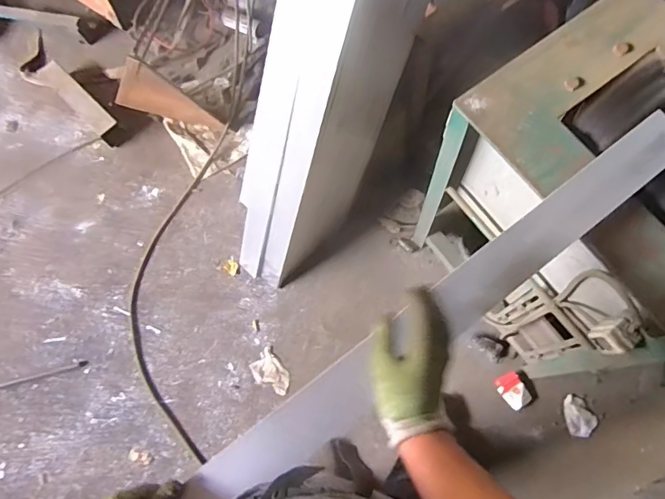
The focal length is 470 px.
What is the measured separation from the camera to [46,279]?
1.698 m

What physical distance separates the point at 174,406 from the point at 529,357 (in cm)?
110.9

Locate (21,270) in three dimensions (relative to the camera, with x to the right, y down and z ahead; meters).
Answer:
(-1.059, 0.073, 1.714)

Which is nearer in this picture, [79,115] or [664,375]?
[664,375]

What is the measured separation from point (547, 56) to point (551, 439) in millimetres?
1105

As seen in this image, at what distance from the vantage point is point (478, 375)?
1491 millimetres

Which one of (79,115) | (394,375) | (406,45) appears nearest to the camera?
(394,375)

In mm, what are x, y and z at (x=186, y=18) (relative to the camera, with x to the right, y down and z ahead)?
(-547, -873, 1837)

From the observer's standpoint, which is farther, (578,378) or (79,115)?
(79,115)

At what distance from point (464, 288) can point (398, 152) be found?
854 mm

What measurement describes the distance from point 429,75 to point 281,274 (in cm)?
74.9

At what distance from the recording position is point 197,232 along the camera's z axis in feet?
5.530

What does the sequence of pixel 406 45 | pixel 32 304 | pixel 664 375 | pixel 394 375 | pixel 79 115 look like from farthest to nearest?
pixel 79 115 → pixel 32 304 → pixel 664 375 → pixel 406 45 → pixel 394 375

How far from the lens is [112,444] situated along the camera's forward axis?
1.543 m

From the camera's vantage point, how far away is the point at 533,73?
35.38 inches

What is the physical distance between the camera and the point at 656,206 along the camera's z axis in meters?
0.784

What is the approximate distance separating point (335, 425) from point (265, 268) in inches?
36.51

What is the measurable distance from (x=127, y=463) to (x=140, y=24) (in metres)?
1.552

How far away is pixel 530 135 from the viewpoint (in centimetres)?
84.9

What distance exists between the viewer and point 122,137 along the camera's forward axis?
5.866 feet

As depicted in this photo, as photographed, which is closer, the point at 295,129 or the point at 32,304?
the point at 295,129

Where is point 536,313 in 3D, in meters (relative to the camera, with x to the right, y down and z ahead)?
(0.508, 0.159, 1.136)

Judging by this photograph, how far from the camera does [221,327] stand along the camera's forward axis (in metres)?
1.601
